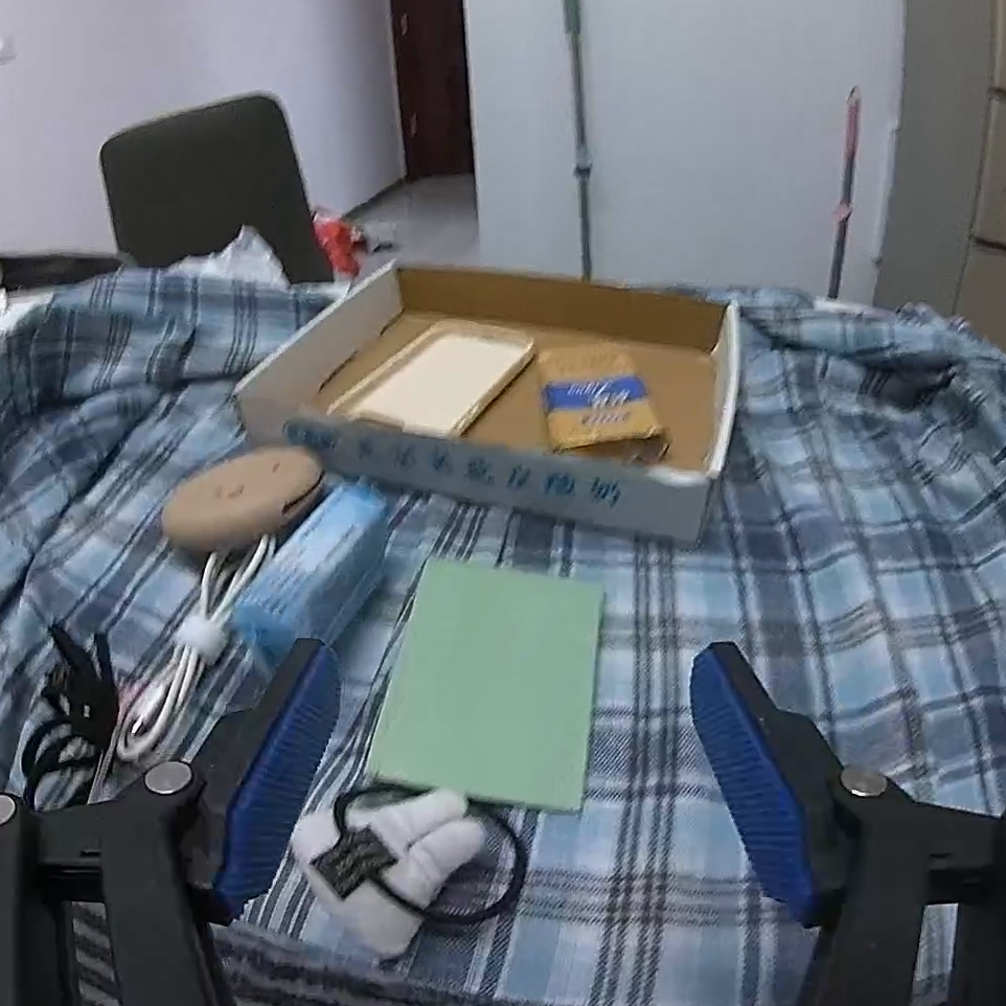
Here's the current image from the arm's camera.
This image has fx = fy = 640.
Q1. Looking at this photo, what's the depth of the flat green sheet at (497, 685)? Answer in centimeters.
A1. The depth is 21.1 centimeters.

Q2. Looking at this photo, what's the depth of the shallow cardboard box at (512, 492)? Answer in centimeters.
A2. The depth is 28.1 centimeters.

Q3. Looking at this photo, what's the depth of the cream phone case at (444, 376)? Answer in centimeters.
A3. The depth is 37.7 centimeters.

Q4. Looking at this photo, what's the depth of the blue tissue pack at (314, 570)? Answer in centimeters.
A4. The depth is 21.2 centimeters.

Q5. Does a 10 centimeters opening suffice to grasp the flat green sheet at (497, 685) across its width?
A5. yep

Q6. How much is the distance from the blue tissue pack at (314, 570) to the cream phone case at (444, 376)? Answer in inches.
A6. I get 7.6 inches.

